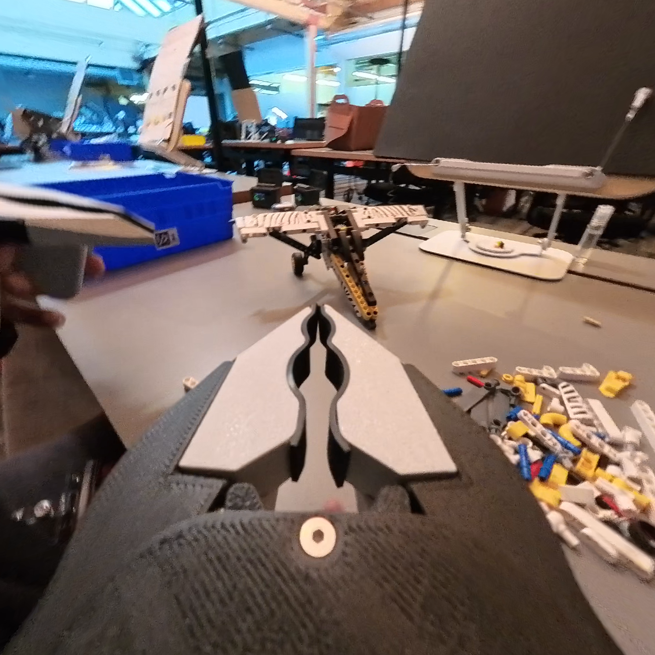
viewer distance to the spot at <288, 307> (cm) ... 37
measured depth of the spot at <541, 336> (cm) ... 32
the spot at <53, 137> camera range (cm) ... 201
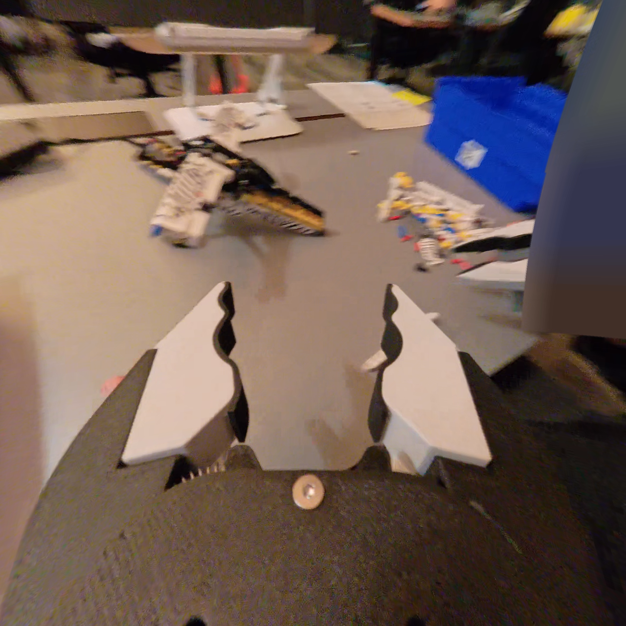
viewer distance to the spot at <323, 394> (cm) ... 23
measured depth of the spot at <255, 578> (cm) ... 4
the spot at <109, 223> camera range (cm) ... 32
